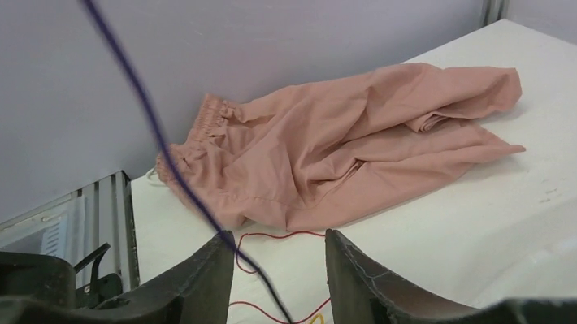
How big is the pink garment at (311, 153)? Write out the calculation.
Actual size ≈ 39.1 cm
Opposite edges: (184, 174), (482, 127)
Apparent size = √((482 − 184)² + (174 − 127)²) = 302 px
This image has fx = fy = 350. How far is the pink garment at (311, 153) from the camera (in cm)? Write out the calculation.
Distance = focal length × actual size / apparent size = 350 × 39.1 / 302 = 45.3 cm
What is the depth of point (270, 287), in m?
0.376
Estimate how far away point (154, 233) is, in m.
0.470
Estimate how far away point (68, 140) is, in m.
0.527
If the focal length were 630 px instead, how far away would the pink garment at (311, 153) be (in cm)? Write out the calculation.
Distance = focal length × actual size / apparent size = 630 × 39.1 / 302 = 81.6 cm
